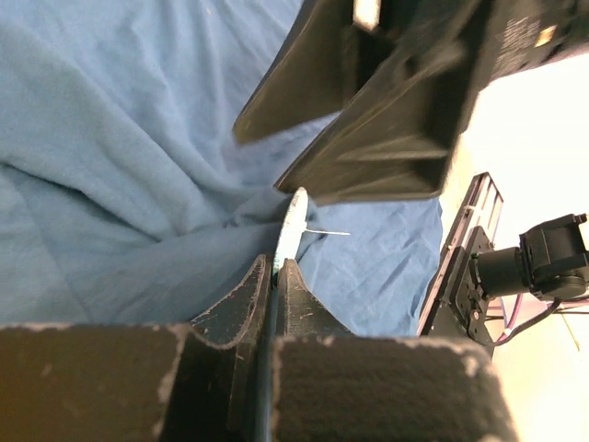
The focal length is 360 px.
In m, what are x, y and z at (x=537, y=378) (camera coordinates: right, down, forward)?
(0.391, 0.249, 0.570)

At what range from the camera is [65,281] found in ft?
0.56

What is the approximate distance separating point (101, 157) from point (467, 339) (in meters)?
0.44

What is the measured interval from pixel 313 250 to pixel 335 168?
15.2 cm

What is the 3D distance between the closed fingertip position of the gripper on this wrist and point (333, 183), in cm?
4.4

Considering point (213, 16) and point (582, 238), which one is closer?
point (213, 16)

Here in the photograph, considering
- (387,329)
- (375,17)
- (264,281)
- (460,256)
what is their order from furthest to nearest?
1. (460,256)
2. (387,329)
3. (375,17)
4. (264,281)

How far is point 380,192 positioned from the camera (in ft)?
0.56

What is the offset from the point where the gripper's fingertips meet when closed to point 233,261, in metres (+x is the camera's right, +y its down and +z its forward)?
(-0.025, 0.002, 0.038)

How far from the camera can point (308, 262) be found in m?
0.29

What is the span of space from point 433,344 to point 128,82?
9.91 inches

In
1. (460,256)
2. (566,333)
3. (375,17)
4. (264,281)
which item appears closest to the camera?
(264,281)

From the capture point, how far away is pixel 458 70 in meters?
0.13

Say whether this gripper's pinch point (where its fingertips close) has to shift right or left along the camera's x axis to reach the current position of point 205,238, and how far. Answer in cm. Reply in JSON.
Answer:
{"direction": "left", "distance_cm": 4.2}

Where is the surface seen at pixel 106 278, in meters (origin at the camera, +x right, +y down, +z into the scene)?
(-0.089, 0.026, 0.170)

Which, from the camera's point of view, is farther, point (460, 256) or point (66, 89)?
point (460, 256)

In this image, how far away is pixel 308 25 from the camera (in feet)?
0.58

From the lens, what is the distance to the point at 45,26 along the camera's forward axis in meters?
0.20

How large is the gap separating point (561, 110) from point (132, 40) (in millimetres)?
669

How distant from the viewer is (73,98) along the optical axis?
0.613ft

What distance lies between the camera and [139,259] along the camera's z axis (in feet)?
0.59

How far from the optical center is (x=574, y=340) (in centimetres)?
79.0

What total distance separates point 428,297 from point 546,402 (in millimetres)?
341

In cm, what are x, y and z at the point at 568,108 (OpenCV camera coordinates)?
(45.9, -19.2, 59.4)

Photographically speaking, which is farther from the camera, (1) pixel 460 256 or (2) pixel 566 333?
(2) pixel 566 333

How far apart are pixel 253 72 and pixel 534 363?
619mm

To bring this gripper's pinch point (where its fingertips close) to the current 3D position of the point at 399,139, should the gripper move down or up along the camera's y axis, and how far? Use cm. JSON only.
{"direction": "up", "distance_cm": 5.4}
